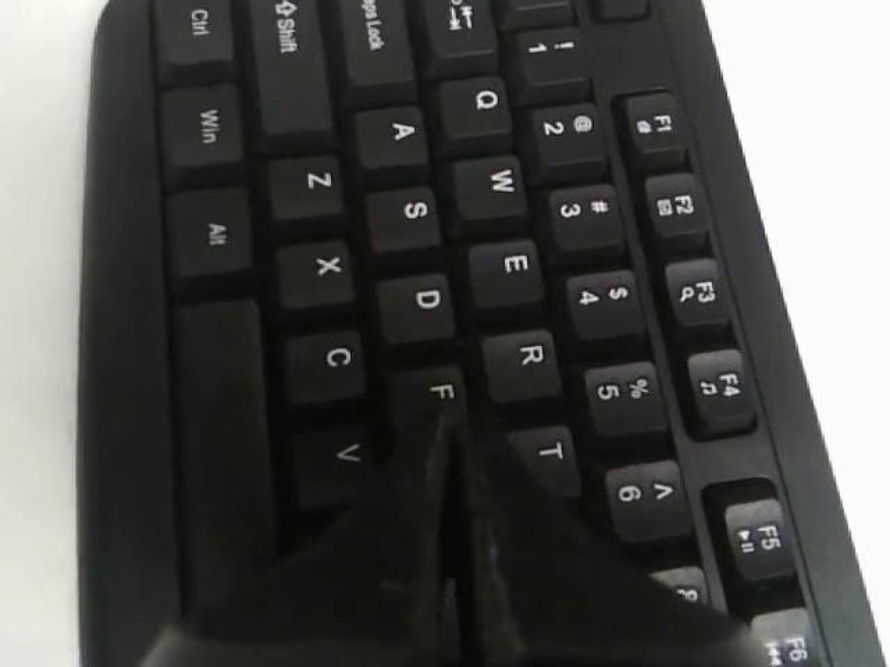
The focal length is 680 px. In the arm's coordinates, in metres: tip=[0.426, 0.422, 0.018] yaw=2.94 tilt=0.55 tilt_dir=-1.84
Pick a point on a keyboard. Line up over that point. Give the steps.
Keyboard: pixel (371, 214)
Where the gripper would land: (449, 495)
Offset right in the picture ≈ -0.017 m
Offset up in the picture ≈ 0.056 m
Picture right, in the arm's axes = (cos(yaw), sin(yaw)) = (cos(2.94), sin(2.94)) = (-0.980, 0.200)
Picture up, in the arm's axes = (-sin(yaw), cos(yaw)) = (-0.200, -0.980)
Move = offset right × picture right + offset up × picture up = -0.017 × (-0.980, 0.200) + 0.056 × (-0.200, -0.980) = (0.005, -0.058) m
Goal = tip + move = (0.426, 0.422) + (0.005, -0.058) = (0.431, 0.364) m
Length of the move = √(0.005² + (-0.058)²) = 0.058 m
Lined up before the move (within 0.02 m)? 0.058 ≥ 0.02, so no
